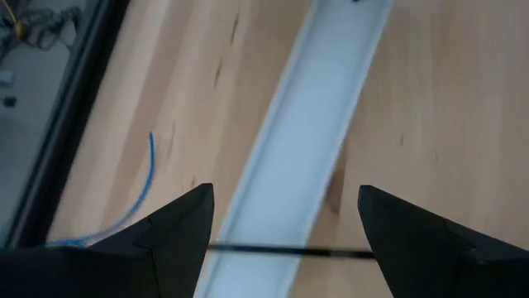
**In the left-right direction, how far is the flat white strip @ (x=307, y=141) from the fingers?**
right 1.6 centimetres

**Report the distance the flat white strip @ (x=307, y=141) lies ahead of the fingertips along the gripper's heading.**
7.2 centimetres

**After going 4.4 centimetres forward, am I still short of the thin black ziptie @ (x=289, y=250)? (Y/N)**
N

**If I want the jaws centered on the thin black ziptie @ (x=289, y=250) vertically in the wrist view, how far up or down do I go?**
down 5.5 centimetres

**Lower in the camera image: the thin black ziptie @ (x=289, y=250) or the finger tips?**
the thin black ziptie @ (x=289, y=250)

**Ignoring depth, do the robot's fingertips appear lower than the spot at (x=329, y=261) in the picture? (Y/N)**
N

